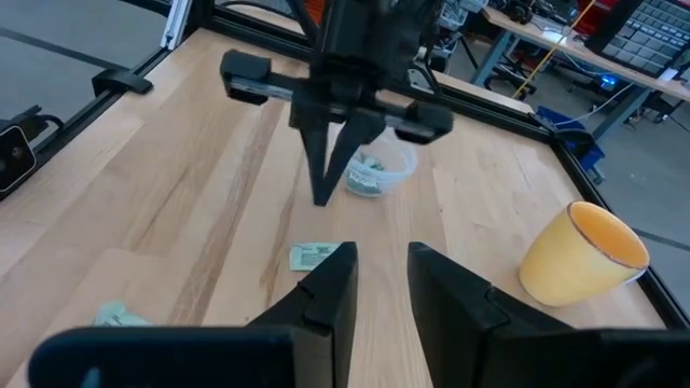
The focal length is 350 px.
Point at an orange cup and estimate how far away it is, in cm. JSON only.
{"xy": [588, 254], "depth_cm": 33.0}
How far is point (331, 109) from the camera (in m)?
0.263
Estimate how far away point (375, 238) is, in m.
0.386
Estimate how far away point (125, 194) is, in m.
0.322
